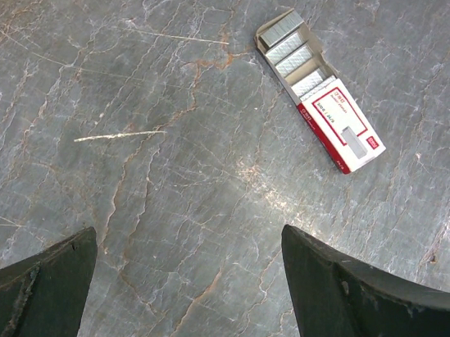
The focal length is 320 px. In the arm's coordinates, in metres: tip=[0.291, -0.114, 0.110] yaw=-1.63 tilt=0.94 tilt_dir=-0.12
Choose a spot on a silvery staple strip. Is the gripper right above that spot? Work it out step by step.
Silvery staple strip: pixel (290, 23)
Spot straight below the gripper: (178, 228)
Offset right in the image ~ 0.088 m
Offset up in the image ~ 0.162 m
Image right, in the arm's axes = (cos(yaw), sin(yaw)) = (cos(-1.63), sin(-1.63)) = (-0.059, -0.998)
Image up, in the arm's axes = (-sin(yaw), cos(yaw)) = (0.998, -0.059)
Move = offset right * image right + offset up * image up = 0.088 * (-0.059, -0.998) + 0.162 * (0.998, -0.059) = (0.156, -0.097) m
Target = tip + move = (0.291, -0.114) + (0.156, -0.097) = (0.447, -0.211) m
Distance to move = sqrt(0.156**2 + (-0.097)**2) = 0.184 m
Lined up (within 0.02 m)? 0.184 >= 0.02, so no
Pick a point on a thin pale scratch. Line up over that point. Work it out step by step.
Thin pale scratch: pixel (148, 132)
Spot straight below the gripper: (178, 228)
Offset right in the image ~ -0.023 m
Offset up in the image ~ 0.075 m
Image right, in the arm's axes = (cos(yaw), sin(yaw)) = (cos(-1.63), sin(-1.63)) = (-0.059, -0.998)
Image up, in the arm's axes = (-sin(yaw), cos(yaw)) = (0.998, -0.059)
Move = offset right * image right + offset up * image up = -0.023 * (-0.059, -0.998) + 0.075 * (0.998, -0.059) = (0.076, 0.019) m
Target = tip + move = (0.291, -0.114) + (0.076, 0.019) = (0.367, -0.095) m
Distance to move = sqrt(0.076**2 + 0.019**2) = 0.078 m
Lined up before moving (within 0.02 m)? 0.078 >= 0.02, so no
